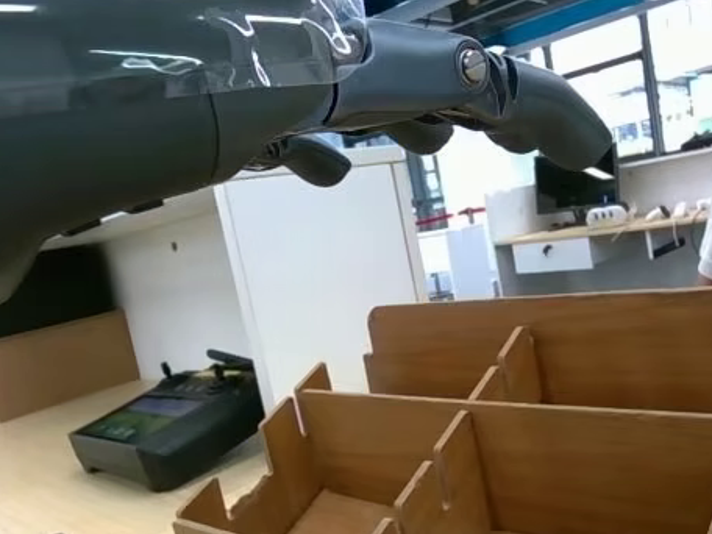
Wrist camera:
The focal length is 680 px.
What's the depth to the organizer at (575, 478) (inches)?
About 8.5 in.
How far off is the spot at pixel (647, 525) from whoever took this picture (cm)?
About 20.1 cm.
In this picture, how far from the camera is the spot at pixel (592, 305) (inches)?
About 9.8 in.
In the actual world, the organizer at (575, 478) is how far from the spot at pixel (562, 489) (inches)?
About 0.3 in.
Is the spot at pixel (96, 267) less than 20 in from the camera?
Nope.
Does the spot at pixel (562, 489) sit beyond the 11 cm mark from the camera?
Yep.
